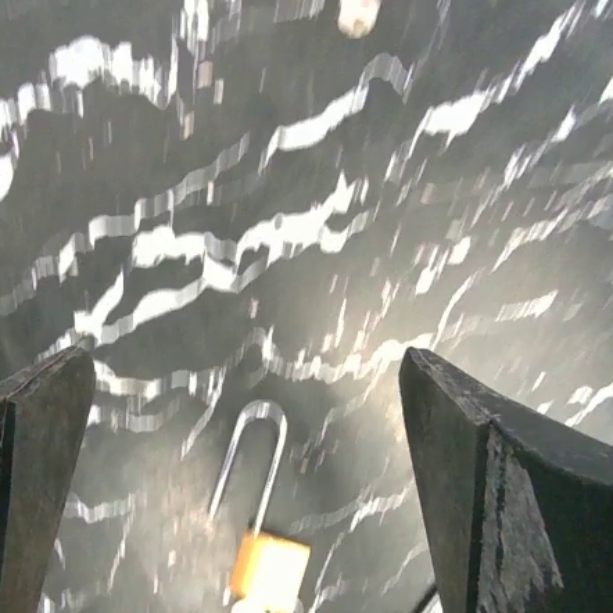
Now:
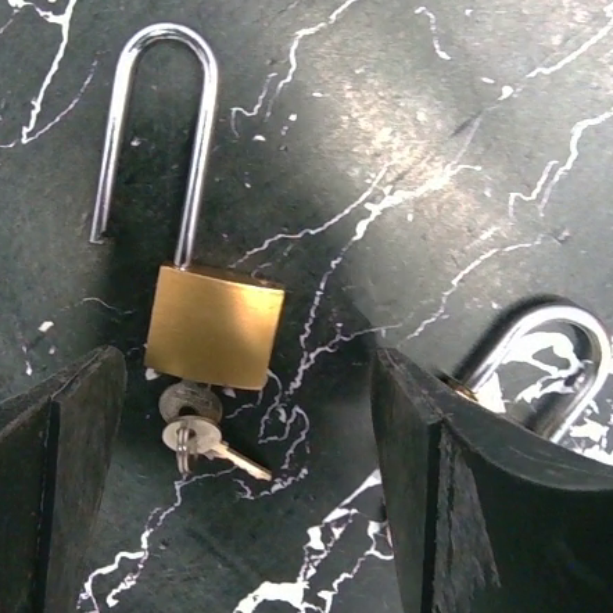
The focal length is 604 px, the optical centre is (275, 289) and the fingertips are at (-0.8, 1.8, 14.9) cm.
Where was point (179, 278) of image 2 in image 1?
[254, 538]
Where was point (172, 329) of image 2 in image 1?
[246, 569]
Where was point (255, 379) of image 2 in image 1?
[288, 606]
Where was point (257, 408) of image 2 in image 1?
out of view
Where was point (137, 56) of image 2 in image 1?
[246, 424]
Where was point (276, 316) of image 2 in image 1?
[305, 564]
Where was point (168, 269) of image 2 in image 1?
[247, 536]
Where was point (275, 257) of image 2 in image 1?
[307, 526]
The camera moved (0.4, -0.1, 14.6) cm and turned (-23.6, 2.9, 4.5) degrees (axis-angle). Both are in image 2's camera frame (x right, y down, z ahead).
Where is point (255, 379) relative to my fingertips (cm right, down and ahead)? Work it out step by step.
Same point in image 1: (288, 606)
Lens distortion: too large to triangulate
Estimated depth ≈ 14.5 cm
Right of the camera = (x − centre x) × depth ÷ focal length = (255 − 275) × 14.5 ÷ 604 = -0.5 cm
Down from the camera = (y − centre y) × depth ÷ focal length = (379 − 289) × 14.5 ÷ 604 = 2.2 cm
From the fingertips = (right, down, depth) − fingertips = (-0.5, 2.2, 14.5) − (-0.8, 1.8, 14.9) = (0.3, 0.4, -0.4) cm
Between the fingers? yes
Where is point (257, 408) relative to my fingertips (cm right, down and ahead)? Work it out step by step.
Same point in image 1: out of view, so can't triangulate
Estimated depth ≈ 16.1 cm
Right of the camera = (x − centre x) × depth ÷ focal length = (257 − 275) × 16.1 ÷ 604 = -0.5 cm
Down from the camera = (y − centre y) × depth ÷ focal length = (408 − 289) × 16.1 ÷ 604 = 3.2 cm
From the fingertips = (right, down, depth) − fingertips = (-0.5, 3.2, 16.1) − (-0.8, 1.8, 14.9) = (0.3, 1.4, 1.2) cm
Between the fingers? no
